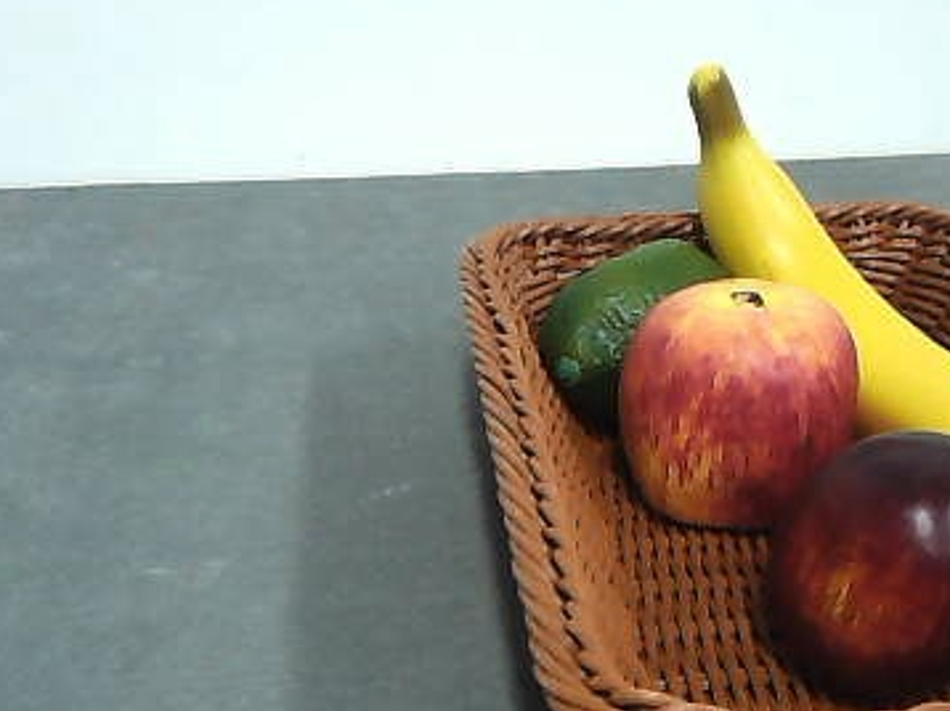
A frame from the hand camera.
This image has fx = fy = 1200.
[request] Give me the depth of the yellow banana.
a. 0.411 metres
b. 0.213 metres
[reply] a. 0.411 metres
[request] Measure the width of the red-orange apple-like fruit at (741, 362) from the image.
a. 0.036 metres
b. 0.235 metres
c. 0.125 metres
d. 0.067 metres
[reply] d. 0.067 metres
[request] Please identify which of the red-orange apple-like fruit at (741, 362) and the green fruit at (587, 327) is nearest the camera.
a. the green fruit
b. the red-orange apple-like fruit
[reply] b. the red-orange apple-like fruit
[request] What's the straight distance from the yellow banana at (765, 229) over to the green fruit at (587, 327)?
a. 0.346 metres
b. 0.159 metres
c. 0.750 metres
d. 0.073 metres
[reply] d. 0.073 metres
